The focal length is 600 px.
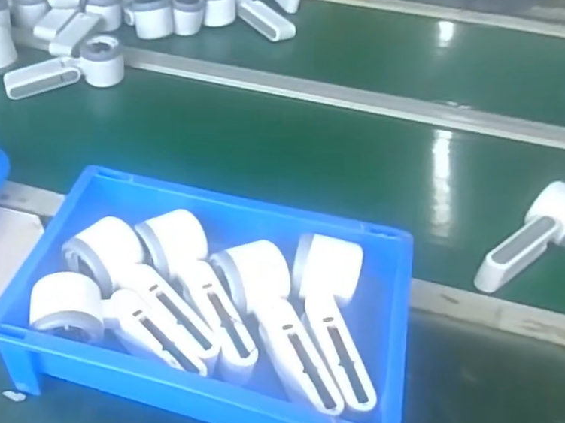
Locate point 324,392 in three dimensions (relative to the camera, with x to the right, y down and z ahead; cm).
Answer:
(2.8, 13.1, 43.4)

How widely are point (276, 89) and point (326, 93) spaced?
71 mm

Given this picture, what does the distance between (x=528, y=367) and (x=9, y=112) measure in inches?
27.91

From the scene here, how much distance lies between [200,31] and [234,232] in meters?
0.577

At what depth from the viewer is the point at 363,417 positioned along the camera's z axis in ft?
1.410

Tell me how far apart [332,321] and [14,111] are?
1.929 feet

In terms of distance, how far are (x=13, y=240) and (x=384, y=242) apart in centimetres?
37.1

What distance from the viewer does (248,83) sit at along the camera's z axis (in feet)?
2.762

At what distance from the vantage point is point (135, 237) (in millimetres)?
509

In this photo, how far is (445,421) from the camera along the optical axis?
51.4cm

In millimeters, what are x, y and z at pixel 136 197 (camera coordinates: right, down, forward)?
(-140, -12, 554)

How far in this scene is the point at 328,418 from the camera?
1.326ft

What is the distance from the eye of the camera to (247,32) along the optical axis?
101.0 cm

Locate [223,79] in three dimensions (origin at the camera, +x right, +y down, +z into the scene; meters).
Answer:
(-0.087, -0.181, 0.845)

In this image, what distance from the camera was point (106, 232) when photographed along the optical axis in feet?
1.653

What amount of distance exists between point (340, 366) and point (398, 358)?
4.1 centimetres

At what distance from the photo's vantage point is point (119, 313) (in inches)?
17.99

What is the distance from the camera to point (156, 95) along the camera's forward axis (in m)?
0.836
